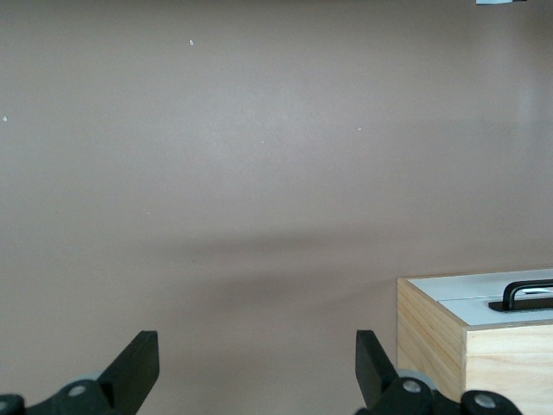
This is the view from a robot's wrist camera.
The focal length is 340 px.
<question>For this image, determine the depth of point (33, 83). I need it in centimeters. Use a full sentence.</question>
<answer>From the viewpoint of this photo, point (33, 83) is 52 cm away.</answer>
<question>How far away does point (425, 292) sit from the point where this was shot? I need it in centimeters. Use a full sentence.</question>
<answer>Point (425, 292) lies at roughly 52 cm from the camera.</answer>
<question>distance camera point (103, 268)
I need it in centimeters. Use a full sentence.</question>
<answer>Point (103, 268) sits 56 cm from the camera.</answer>
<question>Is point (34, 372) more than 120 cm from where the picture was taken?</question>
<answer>No.</answer>
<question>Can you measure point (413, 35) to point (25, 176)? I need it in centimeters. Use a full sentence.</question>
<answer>Point (25, 176) lies at a distance from point (413, 35) of about 67 cm.</answer>
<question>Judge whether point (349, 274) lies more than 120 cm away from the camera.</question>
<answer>No.</answer>
